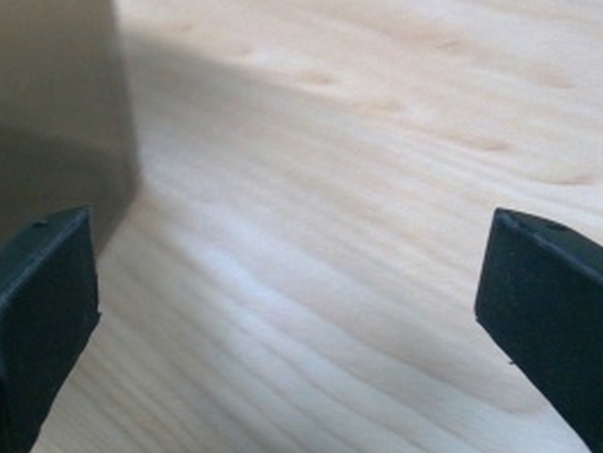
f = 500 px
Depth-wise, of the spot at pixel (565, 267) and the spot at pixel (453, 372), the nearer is the spot at pixel (565, 267).
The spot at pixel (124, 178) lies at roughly 19.4 centimeters from the camera.
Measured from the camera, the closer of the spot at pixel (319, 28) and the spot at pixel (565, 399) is the spot at pixel (565, 399).
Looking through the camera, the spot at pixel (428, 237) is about 19.1 centimeters away.
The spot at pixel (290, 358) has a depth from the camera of 16.0 centimeters.
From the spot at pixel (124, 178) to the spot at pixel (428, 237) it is 12.1 centimeters.
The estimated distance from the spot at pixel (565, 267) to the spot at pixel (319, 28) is 22.7 centimeters.
